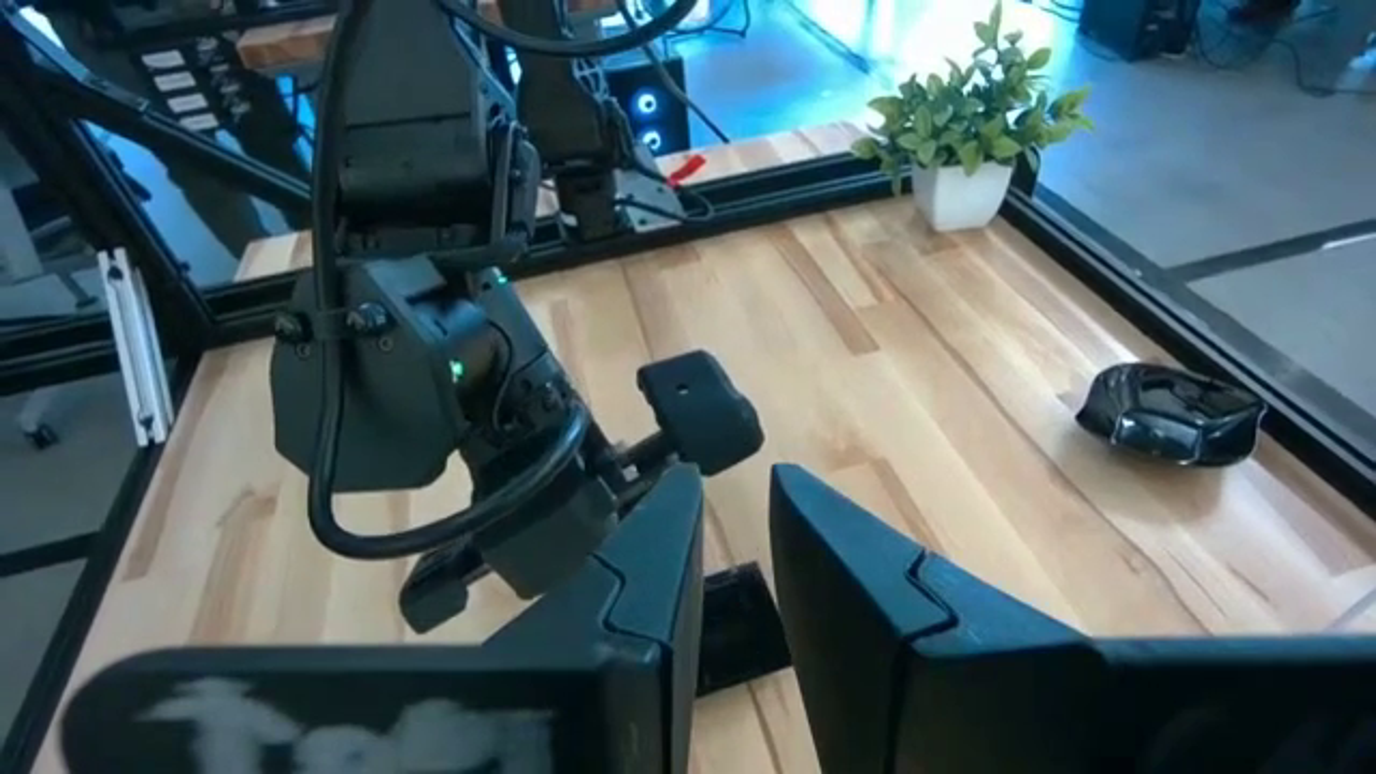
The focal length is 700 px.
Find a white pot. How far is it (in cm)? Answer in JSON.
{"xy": [957, 196], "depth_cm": 59.8}
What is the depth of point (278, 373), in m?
0.23
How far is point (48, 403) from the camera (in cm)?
190.7
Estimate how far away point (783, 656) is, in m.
0.35
